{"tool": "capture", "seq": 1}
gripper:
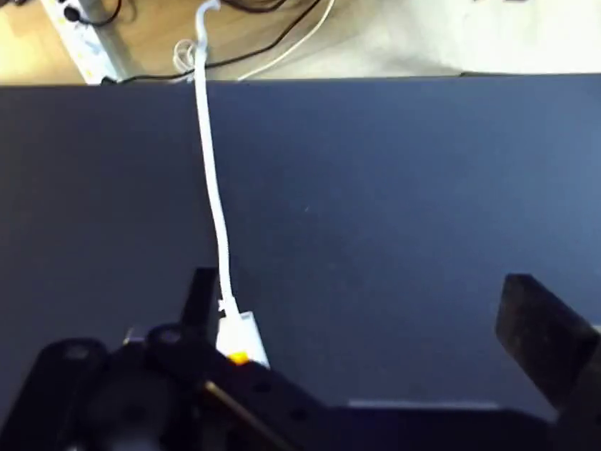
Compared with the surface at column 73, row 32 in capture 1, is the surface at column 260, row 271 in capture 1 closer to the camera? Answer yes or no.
yes
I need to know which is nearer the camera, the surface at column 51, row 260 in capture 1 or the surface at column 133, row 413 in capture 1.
the surface at column 133, row 413 in capture 1
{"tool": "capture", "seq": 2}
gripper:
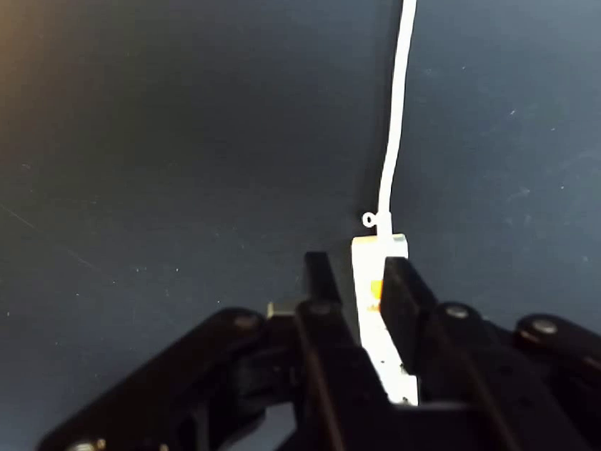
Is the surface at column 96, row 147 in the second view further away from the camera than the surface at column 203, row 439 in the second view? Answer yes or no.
yes
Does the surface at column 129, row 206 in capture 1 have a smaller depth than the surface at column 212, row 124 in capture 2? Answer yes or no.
no
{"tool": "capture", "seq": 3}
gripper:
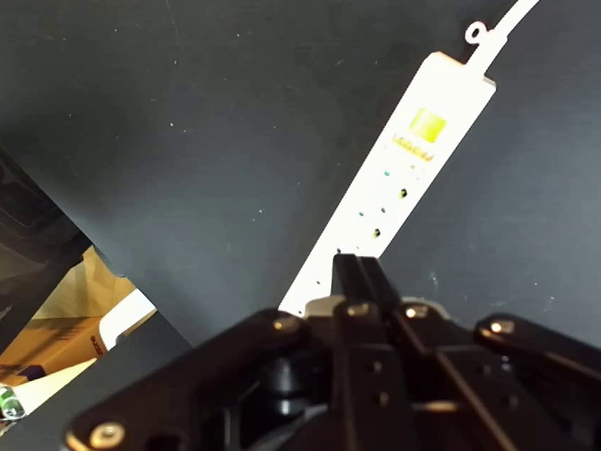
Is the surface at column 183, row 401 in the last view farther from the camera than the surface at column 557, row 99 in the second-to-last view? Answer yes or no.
no
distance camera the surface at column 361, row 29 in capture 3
about 0.406 meters
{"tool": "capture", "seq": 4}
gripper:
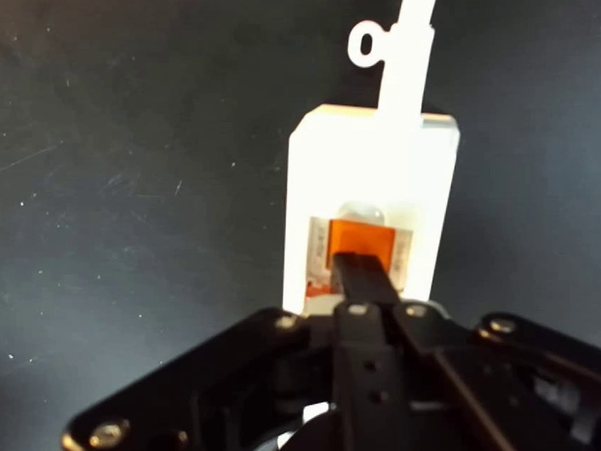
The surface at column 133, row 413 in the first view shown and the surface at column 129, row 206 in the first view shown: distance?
about 0.484 meters
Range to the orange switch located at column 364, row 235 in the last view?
about 0.176 meters
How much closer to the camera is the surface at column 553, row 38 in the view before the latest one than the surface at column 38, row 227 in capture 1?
0.208 meters
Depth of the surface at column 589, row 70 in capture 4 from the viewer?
about 0.172 meters
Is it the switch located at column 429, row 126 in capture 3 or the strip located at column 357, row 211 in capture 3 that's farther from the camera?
the strip
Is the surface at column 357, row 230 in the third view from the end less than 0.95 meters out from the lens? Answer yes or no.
yes
